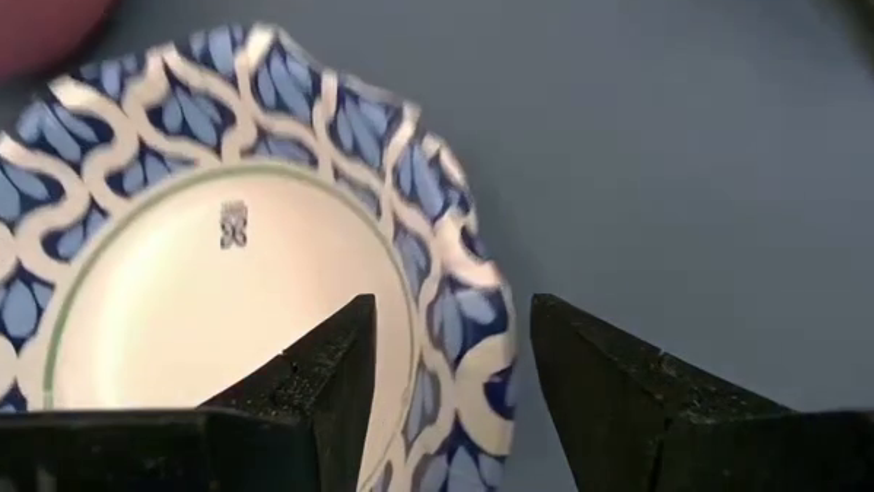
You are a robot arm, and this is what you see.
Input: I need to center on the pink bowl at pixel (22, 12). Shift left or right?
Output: left
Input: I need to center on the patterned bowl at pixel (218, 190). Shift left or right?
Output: left
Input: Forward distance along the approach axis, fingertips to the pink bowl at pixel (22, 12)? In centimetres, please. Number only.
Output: 9.2
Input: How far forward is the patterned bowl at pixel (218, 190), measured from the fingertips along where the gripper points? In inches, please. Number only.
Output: 3.0
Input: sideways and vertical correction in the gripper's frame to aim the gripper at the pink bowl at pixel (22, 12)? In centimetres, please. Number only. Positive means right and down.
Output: -15.3, -7.3
